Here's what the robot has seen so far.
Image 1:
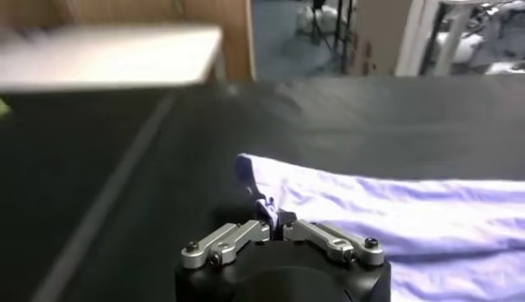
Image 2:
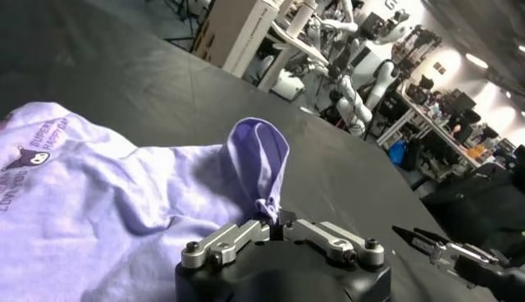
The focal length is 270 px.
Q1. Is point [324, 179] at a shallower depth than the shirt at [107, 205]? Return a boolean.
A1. false

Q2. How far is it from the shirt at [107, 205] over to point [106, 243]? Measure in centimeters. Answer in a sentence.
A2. The shirt at [107, 205] and point [106, 243] sit about 3.1 cm from each other.

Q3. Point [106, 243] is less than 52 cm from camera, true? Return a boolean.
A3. true

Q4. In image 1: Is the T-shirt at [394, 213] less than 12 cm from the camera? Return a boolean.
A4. false

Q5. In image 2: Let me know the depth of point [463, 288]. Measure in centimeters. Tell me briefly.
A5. In camera coordinates, point [463, 288] has a depth of 52.3 cm.

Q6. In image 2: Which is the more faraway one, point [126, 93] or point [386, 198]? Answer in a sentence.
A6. Of point [126, 93] and point [386, 198], the more remote from the camera is point [386, 198].

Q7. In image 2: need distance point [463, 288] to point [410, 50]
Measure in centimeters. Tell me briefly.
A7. As the crow flies, point [463, 288] to point [410, 50] is 253.2 cm.

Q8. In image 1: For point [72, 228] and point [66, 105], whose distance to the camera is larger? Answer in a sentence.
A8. Given point [72, 228] and point [66, 105], the farther one from the lens is point [66, 105].

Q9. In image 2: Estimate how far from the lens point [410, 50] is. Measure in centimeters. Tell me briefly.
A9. The range from the camera to point [410, 50] is 250.8 cm.

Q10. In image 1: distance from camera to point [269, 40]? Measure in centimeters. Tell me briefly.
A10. By my estimate, point [269, 40] is 350.6 cm from the camera.

